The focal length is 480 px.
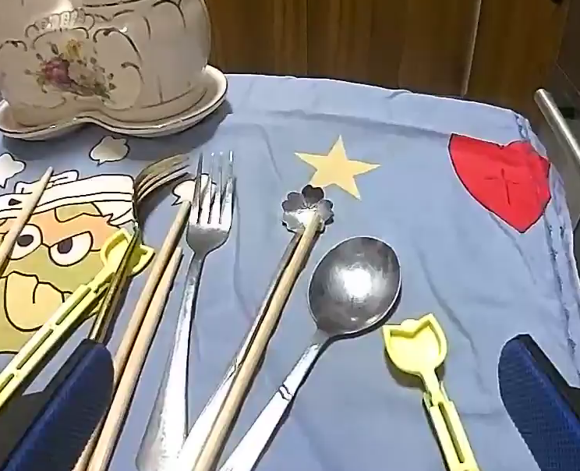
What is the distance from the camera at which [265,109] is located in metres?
0.335

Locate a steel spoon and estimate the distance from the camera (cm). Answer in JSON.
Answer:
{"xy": [347, 301], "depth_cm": 21.3}

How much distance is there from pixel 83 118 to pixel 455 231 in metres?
0.257

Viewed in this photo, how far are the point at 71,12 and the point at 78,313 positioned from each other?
0.612ft

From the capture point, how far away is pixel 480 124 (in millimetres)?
323

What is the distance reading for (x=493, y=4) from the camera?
867mm

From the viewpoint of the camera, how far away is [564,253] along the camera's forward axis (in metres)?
0.231

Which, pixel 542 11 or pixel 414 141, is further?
pixel 542 11

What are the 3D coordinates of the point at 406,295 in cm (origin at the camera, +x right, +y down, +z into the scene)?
(5.5, 2.9, 22.1)

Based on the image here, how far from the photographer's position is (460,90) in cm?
116.5

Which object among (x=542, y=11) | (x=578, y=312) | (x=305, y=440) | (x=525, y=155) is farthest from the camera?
(x=542, y=11)

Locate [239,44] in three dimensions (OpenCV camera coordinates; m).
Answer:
(-0.129, -0.483, 1.144)

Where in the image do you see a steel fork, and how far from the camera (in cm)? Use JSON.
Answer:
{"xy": [191, 316], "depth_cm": 21.7}

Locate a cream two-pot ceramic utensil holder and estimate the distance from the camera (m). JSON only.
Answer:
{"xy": [90, 44], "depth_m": 0.259}

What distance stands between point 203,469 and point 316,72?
3.760 feet

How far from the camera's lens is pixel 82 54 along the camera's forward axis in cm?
26.6

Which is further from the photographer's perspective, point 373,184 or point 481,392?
point 373,184

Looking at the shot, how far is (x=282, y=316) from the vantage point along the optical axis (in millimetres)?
216

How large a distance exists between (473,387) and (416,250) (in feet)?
0.270

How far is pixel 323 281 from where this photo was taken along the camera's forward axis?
223 mm
